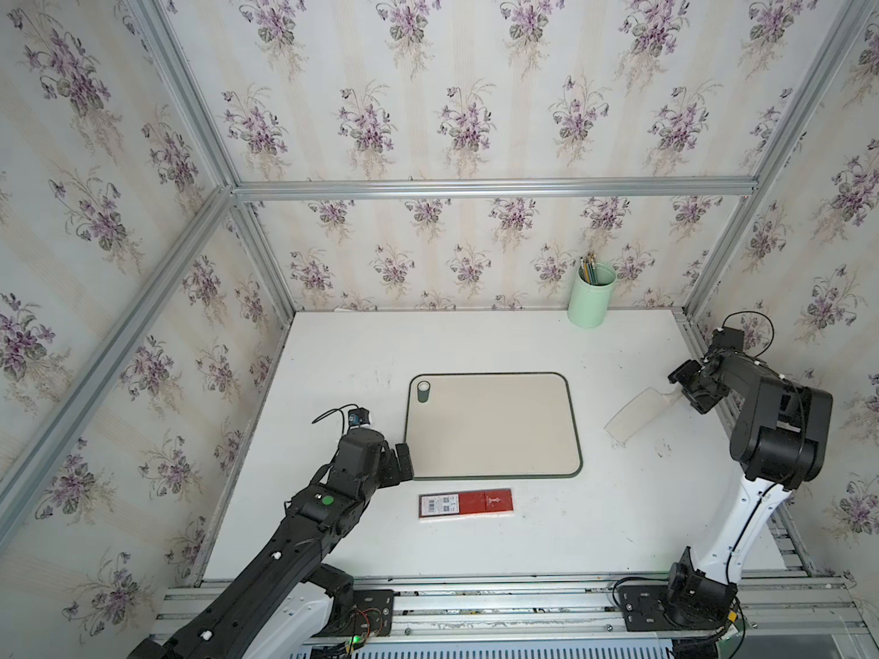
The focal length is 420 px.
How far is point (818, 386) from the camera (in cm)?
85.7
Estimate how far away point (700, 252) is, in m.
1.136
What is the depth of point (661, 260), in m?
1.159
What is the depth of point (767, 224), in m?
0.981
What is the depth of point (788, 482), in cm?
56.0
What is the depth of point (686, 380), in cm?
95.1
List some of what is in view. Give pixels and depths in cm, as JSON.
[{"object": "pencils in cup", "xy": [587, 270], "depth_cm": 111.0}, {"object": "green pencil cup", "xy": [588, 306], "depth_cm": 114.4}]
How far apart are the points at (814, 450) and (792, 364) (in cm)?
45.4
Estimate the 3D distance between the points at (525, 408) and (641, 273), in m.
0.531
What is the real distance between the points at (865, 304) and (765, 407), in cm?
39.7
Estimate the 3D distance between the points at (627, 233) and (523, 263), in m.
0.279
